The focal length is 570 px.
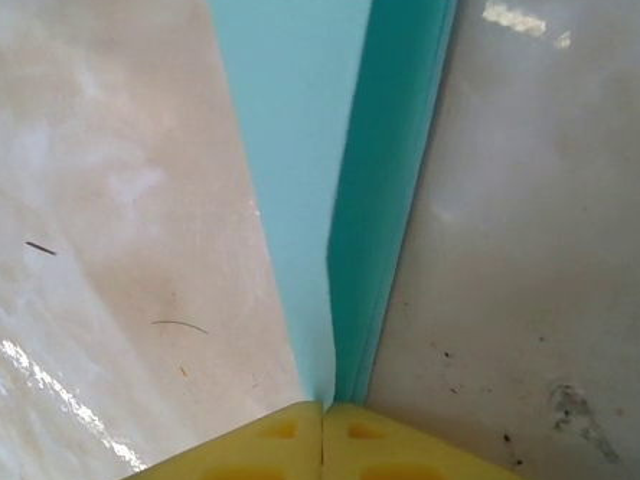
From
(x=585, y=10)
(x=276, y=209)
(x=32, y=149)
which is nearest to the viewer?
(x=585, y=10)

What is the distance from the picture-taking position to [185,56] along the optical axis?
0.09 meters

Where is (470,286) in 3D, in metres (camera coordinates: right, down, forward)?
(0.020, 0.006, 0.076)

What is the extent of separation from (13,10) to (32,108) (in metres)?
0.02

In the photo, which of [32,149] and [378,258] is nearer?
[378,258]

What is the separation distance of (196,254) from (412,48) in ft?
0.17

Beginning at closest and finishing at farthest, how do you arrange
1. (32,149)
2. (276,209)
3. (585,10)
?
(585,10) → (276,209) → (32,149)

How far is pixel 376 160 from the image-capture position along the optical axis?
0.07m

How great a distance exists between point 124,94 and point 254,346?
0.05 m

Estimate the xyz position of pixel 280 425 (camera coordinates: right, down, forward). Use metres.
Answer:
(-0.006, 0.027, 0.082)

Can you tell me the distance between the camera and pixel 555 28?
0.06 meters

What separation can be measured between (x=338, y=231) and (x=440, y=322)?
0.062 feet

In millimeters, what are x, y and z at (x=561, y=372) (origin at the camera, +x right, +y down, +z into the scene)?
(31, 17, 73)

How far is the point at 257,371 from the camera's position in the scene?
0.324 ft

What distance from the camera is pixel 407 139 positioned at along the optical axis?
0.07 m

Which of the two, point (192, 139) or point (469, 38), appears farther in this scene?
point (192, 139)

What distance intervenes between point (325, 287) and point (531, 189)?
32 mm

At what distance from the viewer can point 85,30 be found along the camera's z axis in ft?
0.32

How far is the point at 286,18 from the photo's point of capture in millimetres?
76

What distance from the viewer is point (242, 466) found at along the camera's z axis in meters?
0.07

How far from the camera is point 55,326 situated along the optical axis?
0.13 metres

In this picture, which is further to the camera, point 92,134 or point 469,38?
point 92,134

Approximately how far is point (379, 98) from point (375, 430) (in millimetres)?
46
